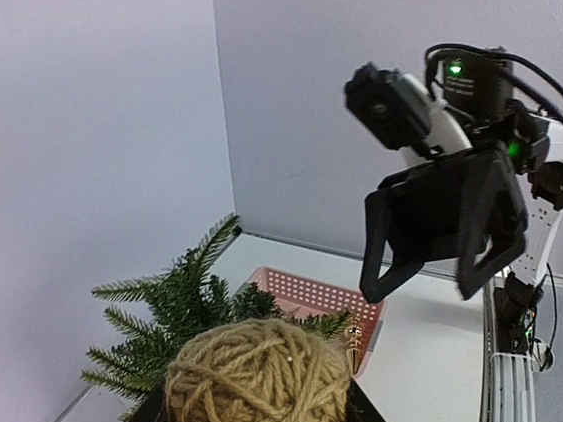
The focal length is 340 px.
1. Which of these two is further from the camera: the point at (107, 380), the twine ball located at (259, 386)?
I think the point at (107, 380).
